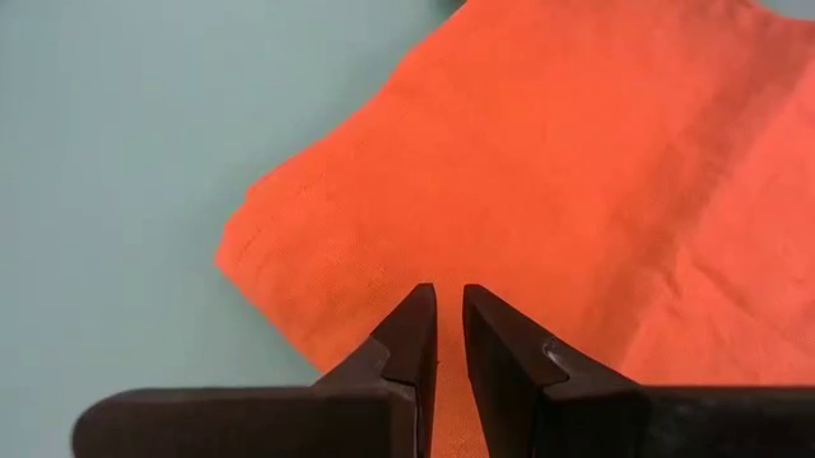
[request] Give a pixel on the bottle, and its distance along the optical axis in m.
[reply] not in frame
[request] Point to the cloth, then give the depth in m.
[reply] (x=574, y=191), 0.149 metres
